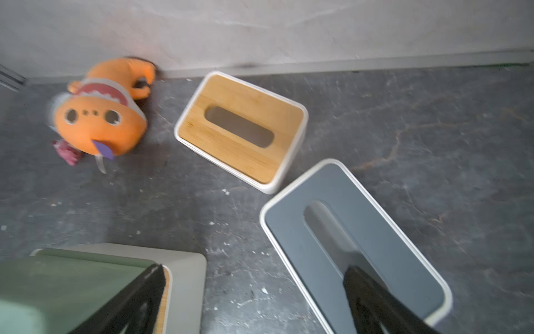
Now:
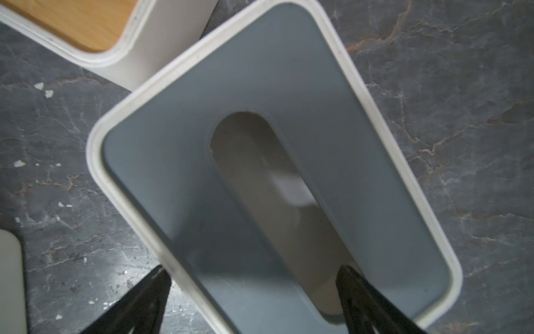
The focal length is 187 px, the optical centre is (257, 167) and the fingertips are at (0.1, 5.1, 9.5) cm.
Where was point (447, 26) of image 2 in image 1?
[426, 149]
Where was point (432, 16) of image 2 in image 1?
[414, 145]
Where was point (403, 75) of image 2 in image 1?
[404, 176]
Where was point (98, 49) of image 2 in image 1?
[265, 182]
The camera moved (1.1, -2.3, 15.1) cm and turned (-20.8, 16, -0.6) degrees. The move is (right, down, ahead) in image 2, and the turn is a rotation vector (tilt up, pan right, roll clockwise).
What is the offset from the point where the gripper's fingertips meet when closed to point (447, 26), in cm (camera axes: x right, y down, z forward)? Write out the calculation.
In image 1: (426, 149)
Lens distortion: small
Corrected for the turn = (426, 149) rotated by (20.8, -16, 0.6) degrees = (359, 86)
Shift in x = 359 − 447 = -88 px
Pixels from centre = 359 − 257 = 102 px
Depth = (focal length × move right − pixels from centre × move ahead) / shift = (187 × 1.1 − 102 × 15.1) / (-88) = (205.7 − 1540.2) / (-88) = -1334.5 / (-88) = 15.2 cm
Right of the camera ≈ 15.5 cm
Down from the camera ≈ -10.7 cm
Offset = (right, down, depth) − fingertips = (15.5, -10.7, 15.2) − (0.1, 5.1, 9.5) = (15.4, -15.8, 5.7) cm
Between the fingers? no
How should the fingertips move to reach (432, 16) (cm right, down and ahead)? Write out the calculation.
In image 1: (414, 145)
Lens distortion: small
Corrected for the turn = (414, 145) rotated by (20.8, -16, 0.6) degrees = (351, 82)
Shift in x = 351 − 432 = -81 px
Pixels from centre = 351 − 257 = 94 px
Depth = (focal length × move right − pixels from centre × move ahead) / shift = (187 × 1.1 − 94 × 15.1) / (-81) = (205.7 − 1419.4) / (-81) = -1213.7 / (-81) = 15.0 cm
Right of the camera ≈ 14.1 cm
Down from the camera ≈ -11.3 cm
Offset = (right, down, depth) − fingertips = (14.1, -11.3, 15.0) − (0.1, 5.1, 9.5) = (14.0, -16.4, 5.5) cm
Between the fingers? no
